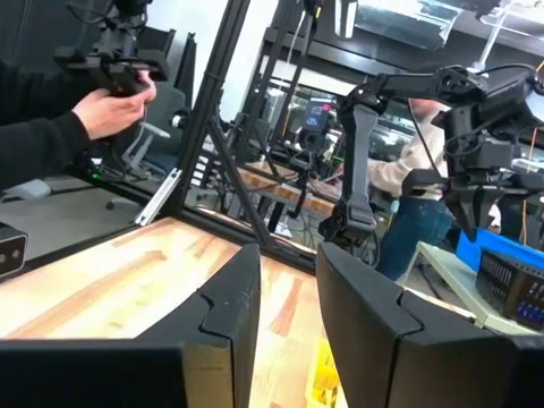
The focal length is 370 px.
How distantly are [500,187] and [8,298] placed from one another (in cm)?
64.2

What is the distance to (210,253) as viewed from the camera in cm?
70.3

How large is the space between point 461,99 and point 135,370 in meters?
0.647

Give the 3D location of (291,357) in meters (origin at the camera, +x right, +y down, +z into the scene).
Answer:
(0.024, 0.190, 0.458)

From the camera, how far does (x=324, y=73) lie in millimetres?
4153

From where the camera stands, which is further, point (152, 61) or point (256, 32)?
point (256, 32)

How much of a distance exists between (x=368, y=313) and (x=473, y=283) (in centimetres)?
52.2

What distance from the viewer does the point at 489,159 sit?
0.516m

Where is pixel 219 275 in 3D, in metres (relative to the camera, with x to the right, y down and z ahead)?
(-0.012, 0.016, 0.083)

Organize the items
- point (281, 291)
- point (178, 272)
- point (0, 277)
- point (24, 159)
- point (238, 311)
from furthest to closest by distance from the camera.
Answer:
point (281, 291) → point (178, 272) → point (24, 159) → point (0, 277) → point (238, 311)

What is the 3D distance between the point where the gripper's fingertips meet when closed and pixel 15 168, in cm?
45.4

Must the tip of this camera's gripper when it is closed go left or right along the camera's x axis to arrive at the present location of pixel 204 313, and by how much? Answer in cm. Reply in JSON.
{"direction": "left", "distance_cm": 2.0}

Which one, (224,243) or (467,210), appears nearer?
(467,210)

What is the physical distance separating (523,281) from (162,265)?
47.9 cm

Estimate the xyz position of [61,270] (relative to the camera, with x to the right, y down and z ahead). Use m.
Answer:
(-0.268, 0.084, 0.462)

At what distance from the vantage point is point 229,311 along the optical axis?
67mm

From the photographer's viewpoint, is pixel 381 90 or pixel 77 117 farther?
pixel 381 90

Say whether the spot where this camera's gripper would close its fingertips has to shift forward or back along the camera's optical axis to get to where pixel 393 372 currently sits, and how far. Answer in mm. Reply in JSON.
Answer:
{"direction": "back", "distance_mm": 46}

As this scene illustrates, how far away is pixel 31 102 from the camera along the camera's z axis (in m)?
0.554

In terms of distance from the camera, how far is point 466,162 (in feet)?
1.769

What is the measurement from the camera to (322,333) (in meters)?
0.542

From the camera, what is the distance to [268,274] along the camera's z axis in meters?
0.686

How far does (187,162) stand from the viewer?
0.810 m

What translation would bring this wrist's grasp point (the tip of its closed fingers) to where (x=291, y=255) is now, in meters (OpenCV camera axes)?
(0.034, 0.091, 0.680)

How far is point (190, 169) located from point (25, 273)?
43.6 centimetres

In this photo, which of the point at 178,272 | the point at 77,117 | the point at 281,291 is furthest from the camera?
the point at 281,291

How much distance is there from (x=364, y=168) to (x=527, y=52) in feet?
13.165
